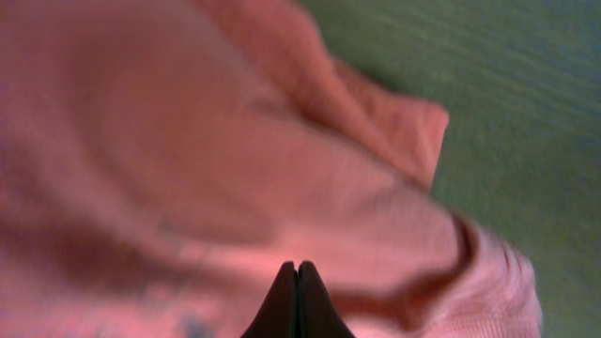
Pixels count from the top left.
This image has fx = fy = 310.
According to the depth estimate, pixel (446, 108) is 17.4 cm from the camera.
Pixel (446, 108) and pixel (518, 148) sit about 5.2 cm from each other.
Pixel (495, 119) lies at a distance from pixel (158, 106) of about 18.7 cm.
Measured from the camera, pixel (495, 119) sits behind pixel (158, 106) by 3.1 cm.
